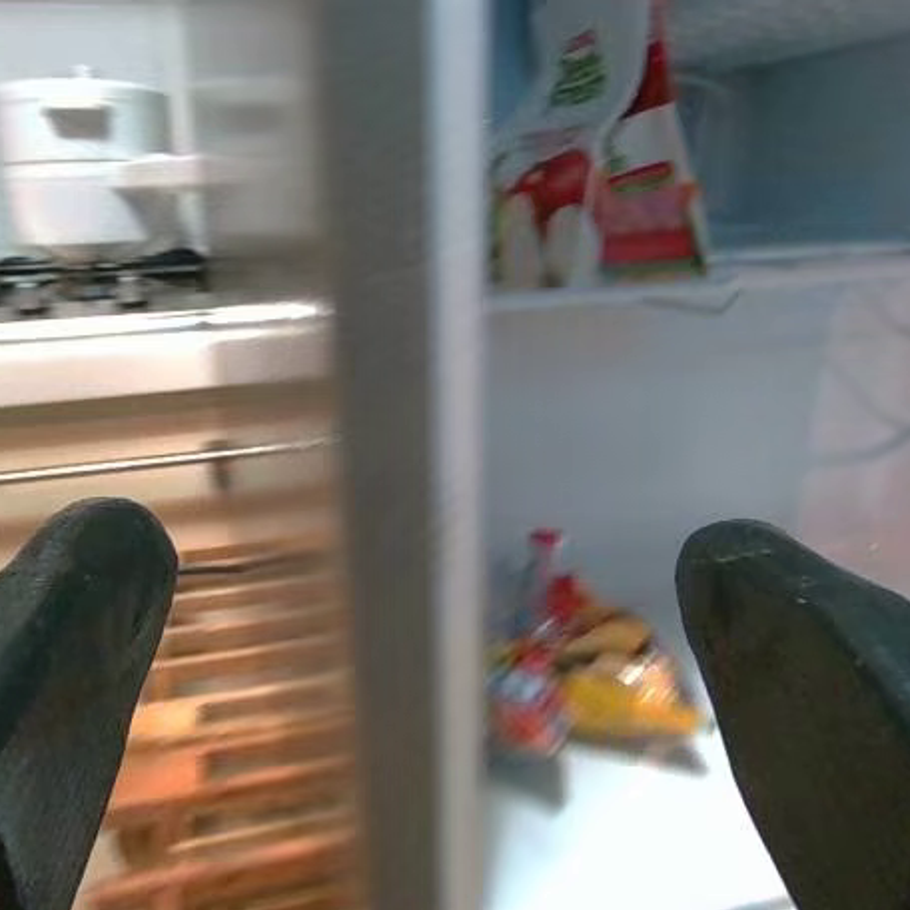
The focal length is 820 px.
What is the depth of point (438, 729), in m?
0.201
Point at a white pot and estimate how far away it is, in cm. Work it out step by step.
Location: (82, 118)
Edges: (77, 77), (84, 160)
Span in pixels = √((84 − 77)² + (160 − 77)²) = 83 px
Actual span ≈ 8.1 cm
Distance = focal length × actual span / span in pixels = 820 × 8.1 / 83 = 80.0 cm
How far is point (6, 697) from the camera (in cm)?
6.2
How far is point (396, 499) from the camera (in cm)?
17.8
